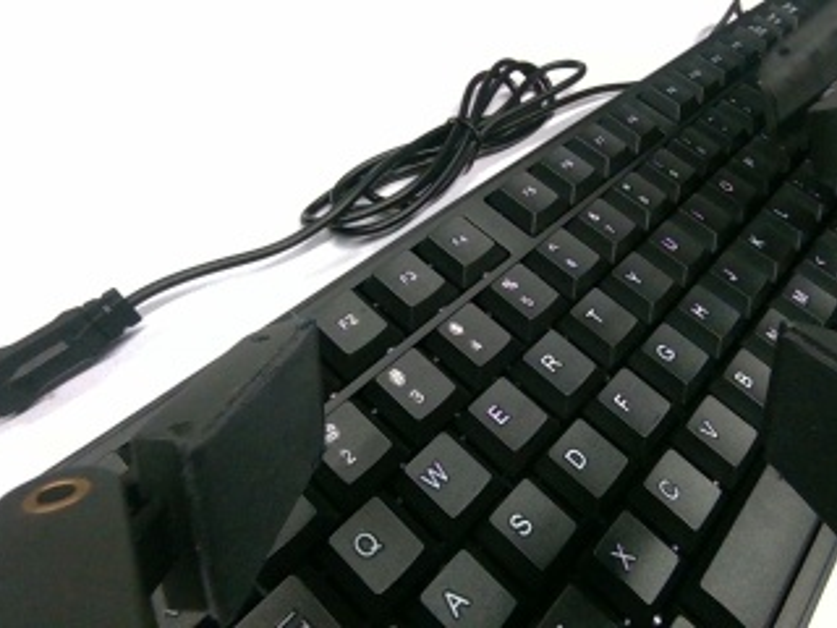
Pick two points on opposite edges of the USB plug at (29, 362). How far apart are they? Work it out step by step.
Real span ≈ 1.2 cm
Opposite edges: (19, 343), (45, 391)
Span in the image = √((45 - 19)² + (391 - 343)²) = 55 px
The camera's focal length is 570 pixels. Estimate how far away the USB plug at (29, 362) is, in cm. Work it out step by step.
Depth = focal length × real span / span in the image = 570 × 1.2 / 55 = 12.4 cm
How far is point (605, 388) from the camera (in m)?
0.131
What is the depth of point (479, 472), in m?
0.115
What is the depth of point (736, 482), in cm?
12.7
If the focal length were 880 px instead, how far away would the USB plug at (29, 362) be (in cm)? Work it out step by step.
Depth = focal length × real span / span in the image = 880 × 1.2 / 55 = 19.2 cm
